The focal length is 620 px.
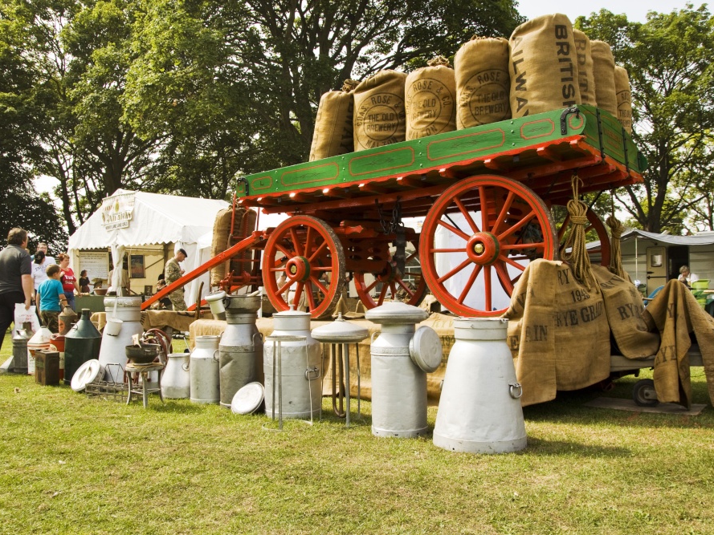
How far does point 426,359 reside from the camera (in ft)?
12.4

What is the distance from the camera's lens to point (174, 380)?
5.41m

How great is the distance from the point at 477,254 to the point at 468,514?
2.74 meters

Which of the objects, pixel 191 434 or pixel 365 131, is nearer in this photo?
pixel 191 434

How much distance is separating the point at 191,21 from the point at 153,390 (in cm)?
1284

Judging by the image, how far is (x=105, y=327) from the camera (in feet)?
19.4

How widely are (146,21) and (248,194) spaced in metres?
14.0

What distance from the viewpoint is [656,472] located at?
9.71 ft

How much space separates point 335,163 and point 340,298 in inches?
50.0

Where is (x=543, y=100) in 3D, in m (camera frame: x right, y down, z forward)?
(1.39, -1.25, 4.65)

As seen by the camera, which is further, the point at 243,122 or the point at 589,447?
the point at 243,122

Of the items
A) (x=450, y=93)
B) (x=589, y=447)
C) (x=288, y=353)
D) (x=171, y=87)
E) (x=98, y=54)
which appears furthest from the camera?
(x=98, y=54)

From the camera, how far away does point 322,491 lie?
2816 mm

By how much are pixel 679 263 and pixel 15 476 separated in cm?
1958

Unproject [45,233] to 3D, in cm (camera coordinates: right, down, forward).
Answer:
(-1465, -162, 2940)

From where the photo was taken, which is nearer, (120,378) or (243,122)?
(120,378)

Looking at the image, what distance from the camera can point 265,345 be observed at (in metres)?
4.50

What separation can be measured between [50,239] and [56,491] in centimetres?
2978

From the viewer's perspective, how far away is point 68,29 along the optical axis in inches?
946

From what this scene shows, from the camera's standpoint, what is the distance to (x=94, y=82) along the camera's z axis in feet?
67.1

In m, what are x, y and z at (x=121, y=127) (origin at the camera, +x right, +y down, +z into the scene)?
(-8.88, -5.28, 23.59)

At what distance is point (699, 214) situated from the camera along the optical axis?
109 ft

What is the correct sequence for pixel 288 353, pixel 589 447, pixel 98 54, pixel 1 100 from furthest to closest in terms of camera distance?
1. pixel 1 100
2. pixel 98 54
3. pixel 288 353
4. pixel 589 447
